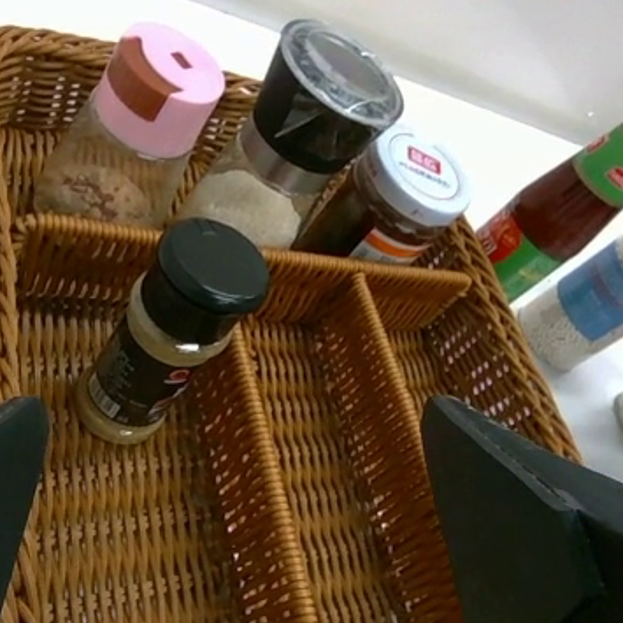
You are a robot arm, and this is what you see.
[request] I want to know how far the wicker tray seen at (232,580) is from the sauce bottle seen at (558,213). Roughly is fine. Write numbers in words.
[reply] Twenty-eight centimetres.
[request] Compared to 10 centimetres, is the pink lid wider?
[reply] No.
[request] Estimate the camera's range to the pink lid. Roughly is fine. Write numbers in words.
[reply] Twenty-seven centimetres.
